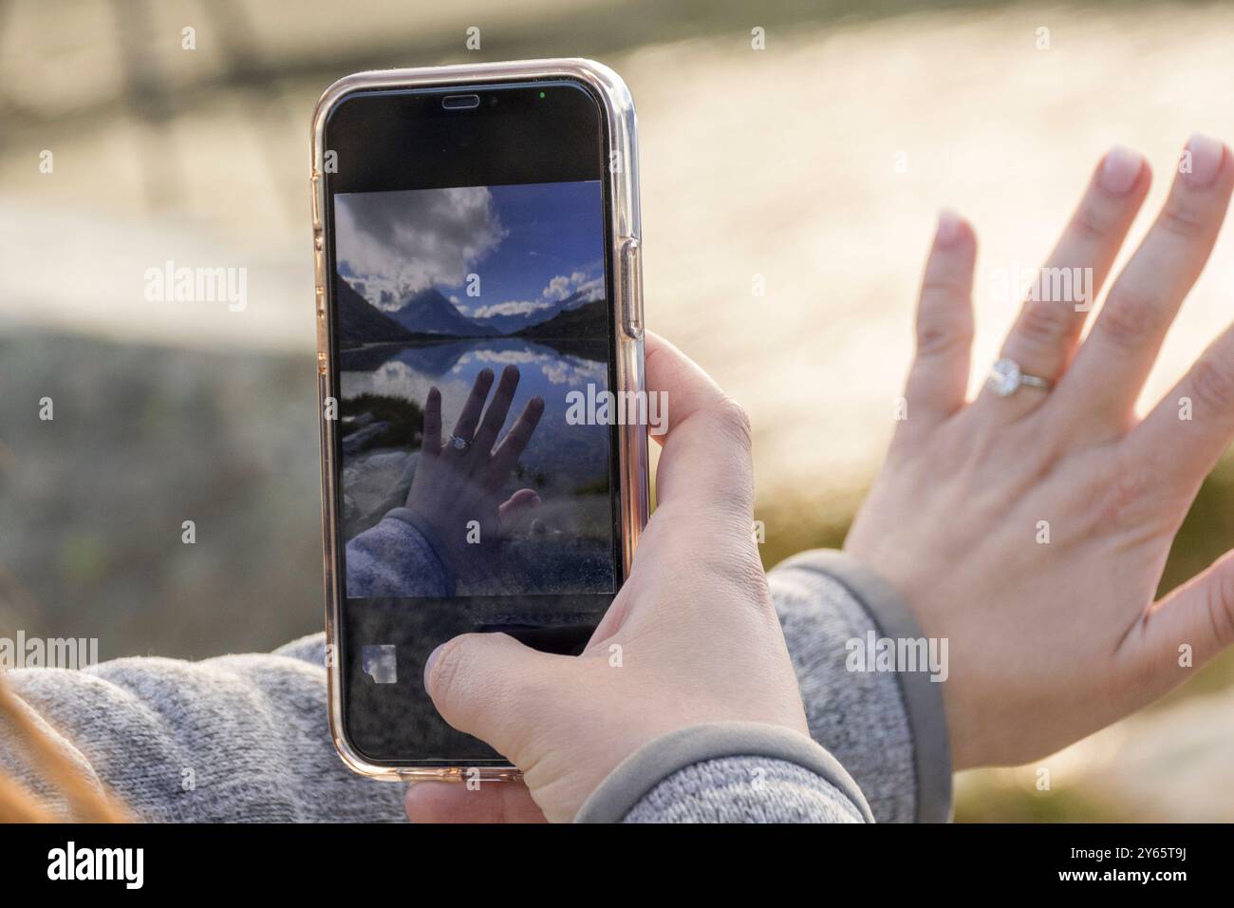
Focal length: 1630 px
1. Next: depth of the surface at <1171, 221> minus depth of the smartphone at <470, 381>. Report lengths in centimeters. Return JSON.
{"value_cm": 8.5}
2. Next: depth of the surface at <967, 590> minus depth of the surface at <508, 80>. Report lengths in centimeters. Return JSON.
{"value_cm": 8.5}
3. What's the camera's distance to the clear phone case (centimeters)? Return JSON.
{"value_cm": 36.7}
4. the depth at the surface at <503, 398> (centimeters)? Return JSON.
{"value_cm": 36.9}
5. Estimate, in the real 3D scene, the distance from the clear phone case at <622, 320> to the smartphone at <470, 381>. Report lengths in centimeters. Return JSON.
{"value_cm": 3.7}
